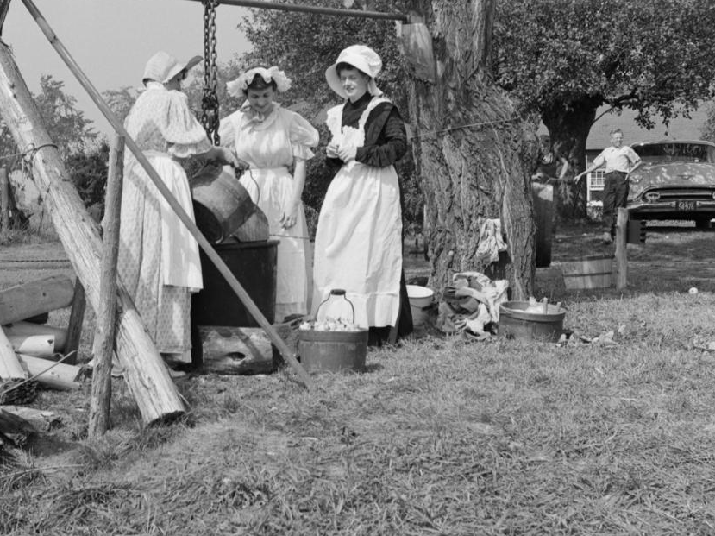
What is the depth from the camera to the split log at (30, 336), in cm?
575.4
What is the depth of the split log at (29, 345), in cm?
552.7
